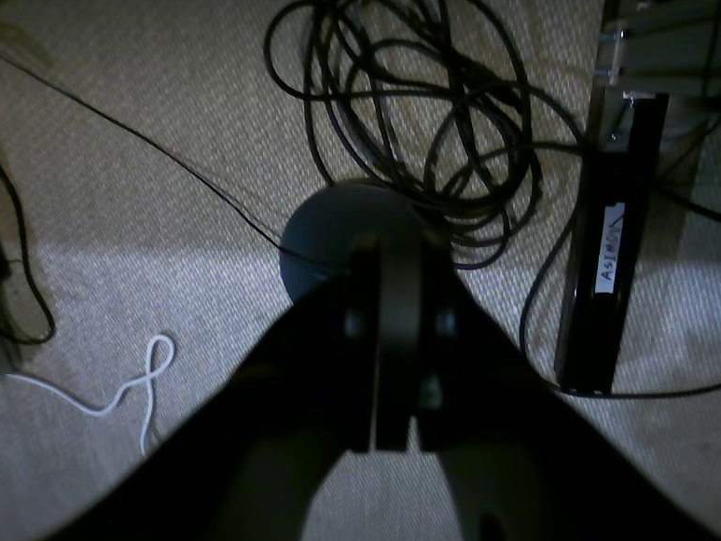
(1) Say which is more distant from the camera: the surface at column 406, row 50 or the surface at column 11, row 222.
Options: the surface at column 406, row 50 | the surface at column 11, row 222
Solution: the surface at column 11, row 222
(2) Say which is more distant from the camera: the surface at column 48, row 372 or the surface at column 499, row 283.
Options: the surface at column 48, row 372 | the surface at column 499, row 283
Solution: the surface at column 48, row 372
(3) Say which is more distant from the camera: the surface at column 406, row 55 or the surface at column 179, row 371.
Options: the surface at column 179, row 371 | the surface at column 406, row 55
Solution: the surface at column 179, row 371
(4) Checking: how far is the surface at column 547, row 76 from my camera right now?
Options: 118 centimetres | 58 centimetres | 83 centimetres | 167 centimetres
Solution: 58 centimetres
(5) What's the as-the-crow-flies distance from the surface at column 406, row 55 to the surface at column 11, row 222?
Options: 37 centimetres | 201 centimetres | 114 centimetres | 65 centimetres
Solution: 65 centimetres
